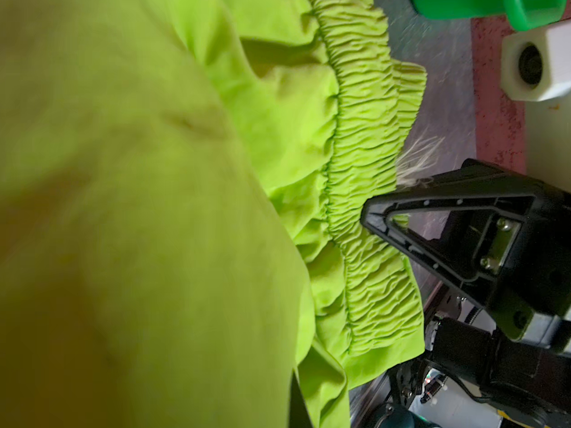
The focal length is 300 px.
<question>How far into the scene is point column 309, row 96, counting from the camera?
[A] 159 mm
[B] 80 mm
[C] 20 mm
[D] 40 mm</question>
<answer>[A]</answer>
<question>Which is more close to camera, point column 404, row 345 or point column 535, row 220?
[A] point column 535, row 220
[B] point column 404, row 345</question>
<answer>[A]</answer>
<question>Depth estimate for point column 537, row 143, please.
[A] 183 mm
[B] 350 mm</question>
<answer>[A]</answer>
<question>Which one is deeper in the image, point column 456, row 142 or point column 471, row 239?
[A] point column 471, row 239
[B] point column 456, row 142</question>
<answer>[B]</answer>
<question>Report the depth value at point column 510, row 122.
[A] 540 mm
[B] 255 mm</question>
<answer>[A]</answer>
